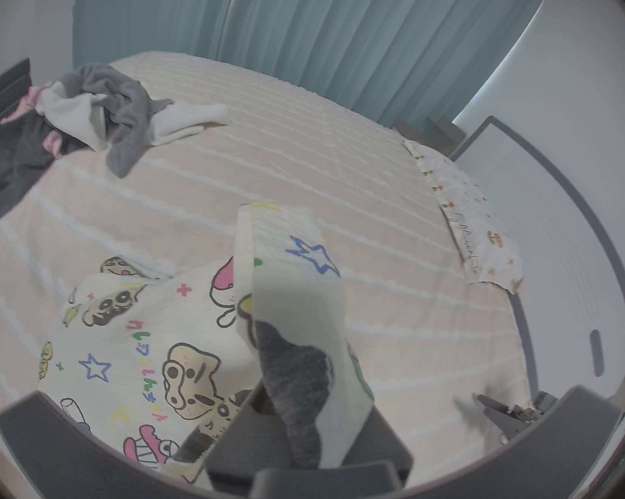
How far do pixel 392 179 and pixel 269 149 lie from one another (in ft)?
1.230

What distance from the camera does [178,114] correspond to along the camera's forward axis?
0.921 feet

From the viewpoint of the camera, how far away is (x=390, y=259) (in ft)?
1.125

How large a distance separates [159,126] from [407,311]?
0.549 m

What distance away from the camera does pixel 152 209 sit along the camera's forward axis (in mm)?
209

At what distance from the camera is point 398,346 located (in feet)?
0.837

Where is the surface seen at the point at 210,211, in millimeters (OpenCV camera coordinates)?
(-141, -51, 245)

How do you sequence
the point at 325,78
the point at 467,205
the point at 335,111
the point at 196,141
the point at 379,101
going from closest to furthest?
the point at 196,141, the point at 467,205, the point at 335,111, the point at 325,78, the point at 379,101

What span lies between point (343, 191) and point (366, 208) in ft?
0.199

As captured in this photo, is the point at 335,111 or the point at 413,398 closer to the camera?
the point at 413,398

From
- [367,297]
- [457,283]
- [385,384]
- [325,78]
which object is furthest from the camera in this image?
[325,78]

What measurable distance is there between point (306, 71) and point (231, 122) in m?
0.971

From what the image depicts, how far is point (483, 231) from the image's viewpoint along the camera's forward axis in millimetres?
452

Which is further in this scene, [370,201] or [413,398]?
[370,201]

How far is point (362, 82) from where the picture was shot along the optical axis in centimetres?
95.8

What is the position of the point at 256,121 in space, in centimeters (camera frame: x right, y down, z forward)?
(-14.1, -32.6, 42.8)

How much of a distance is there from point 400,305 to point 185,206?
0.356 m

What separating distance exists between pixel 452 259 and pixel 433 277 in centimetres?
13.7

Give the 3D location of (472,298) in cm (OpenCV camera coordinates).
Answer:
(40.2, 12.8, 40.1)

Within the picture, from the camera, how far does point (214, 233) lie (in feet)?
0.761

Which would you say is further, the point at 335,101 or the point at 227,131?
the point at 335,101

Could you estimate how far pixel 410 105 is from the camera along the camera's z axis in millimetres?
1089

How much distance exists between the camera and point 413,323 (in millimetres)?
287
